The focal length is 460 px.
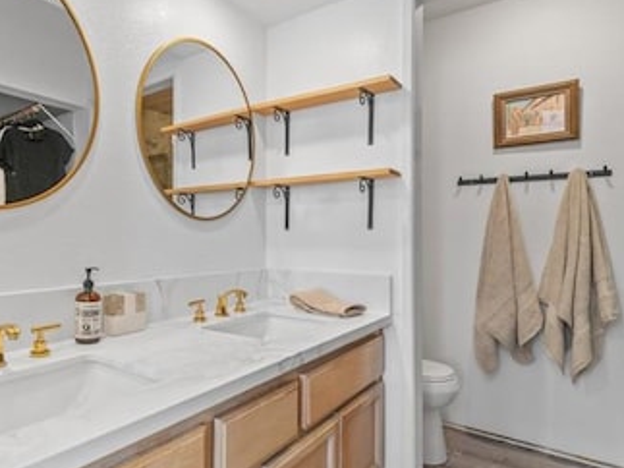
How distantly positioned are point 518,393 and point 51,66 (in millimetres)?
2730

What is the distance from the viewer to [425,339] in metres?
3.04

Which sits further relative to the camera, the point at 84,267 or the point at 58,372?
the point at 84,267

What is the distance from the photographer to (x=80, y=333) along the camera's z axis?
1147 millimetres

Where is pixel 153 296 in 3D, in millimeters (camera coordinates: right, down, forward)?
(-544, 214, 1486)

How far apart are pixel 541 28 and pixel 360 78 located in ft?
4.27

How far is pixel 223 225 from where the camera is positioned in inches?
73.7

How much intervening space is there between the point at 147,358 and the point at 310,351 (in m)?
0.45

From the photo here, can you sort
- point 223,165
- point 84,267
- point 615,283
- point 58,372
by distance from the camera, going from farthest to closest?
point 615,283
point 223,165
point 84,267
point 58,372

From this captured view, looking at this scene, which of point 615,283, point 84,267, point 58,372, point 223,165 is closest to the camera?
point 58,372

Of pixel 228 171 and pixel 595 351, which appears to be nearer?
pixel 228 171

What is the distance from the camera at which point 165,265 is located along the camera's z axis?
1560mm

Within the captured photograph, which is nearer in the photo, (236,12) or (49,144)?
(49,144)

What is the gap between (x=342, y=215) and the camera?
203 centimetres

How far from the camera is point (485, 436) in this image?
112 inches

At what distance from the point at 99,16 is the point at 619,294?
8.56 feet

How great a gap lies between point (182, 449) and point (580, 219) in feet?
7.69

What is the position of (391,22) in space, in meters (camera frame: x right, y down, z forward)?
(0.27, -0.83, 1.95)

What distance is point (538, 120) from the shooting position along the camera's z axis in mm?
2745

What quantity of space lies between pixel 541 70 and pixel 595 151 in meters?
0.49

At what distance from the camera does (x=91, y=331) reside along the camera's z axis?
1.16 meters

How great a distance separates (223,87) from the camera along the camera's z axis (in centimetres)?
189

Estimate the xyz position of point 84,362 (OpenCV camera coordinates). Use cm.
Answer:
(-57, 32, 106)
